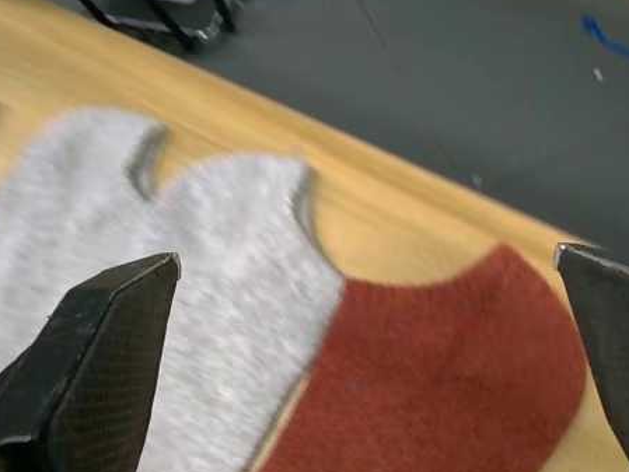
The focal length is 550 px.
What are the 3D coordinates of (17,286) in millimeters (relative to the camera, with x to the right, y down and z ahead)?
(-118, 20, 221)

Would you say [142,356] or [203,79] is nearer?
[142,356]

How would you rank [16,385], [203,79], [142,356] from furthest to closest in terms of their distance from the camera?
1. [203,79]
2. [142,356]
3. [16,385]

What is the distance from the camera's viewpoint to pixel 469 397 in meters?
0.203

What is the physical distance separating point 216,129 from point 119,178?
4.6cm

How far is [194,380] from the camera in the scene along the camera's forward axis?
0.209 metres

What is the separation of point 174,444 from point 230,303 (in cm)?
5.4

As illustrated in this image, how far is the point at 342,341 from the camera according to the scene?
0.211m

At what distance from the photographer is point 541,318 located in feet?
0.681

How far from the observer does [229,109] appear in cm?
24.4

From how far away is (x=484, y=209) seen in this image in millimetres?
222

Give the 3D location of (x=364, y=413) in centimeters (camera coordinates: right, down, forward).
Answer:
(1.9, 6.5, 20.5)

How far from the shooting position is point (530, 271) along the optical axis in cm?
21.2

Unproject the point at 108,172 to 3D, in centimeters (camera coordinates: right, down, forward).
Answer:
(-8.6, -2.7, 23.0)

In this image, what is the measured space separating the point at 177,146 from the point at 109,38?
0.073 metres

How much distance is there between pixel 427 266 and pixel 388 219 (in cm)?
2.5

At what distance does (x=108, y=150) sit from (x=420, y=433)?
0.169 m

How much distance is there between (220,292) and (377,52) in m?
0.779

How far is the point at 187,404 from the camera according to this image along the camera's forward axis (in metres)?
0.206

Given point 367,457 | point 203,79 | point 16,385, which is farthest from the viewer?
point 203,79

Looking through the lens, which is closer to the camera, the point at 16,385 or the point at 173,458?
the point at 16,385

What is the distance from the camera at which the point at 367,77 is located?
2.943ft

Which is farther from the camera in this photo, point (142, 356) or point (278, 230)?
point (278, 230)
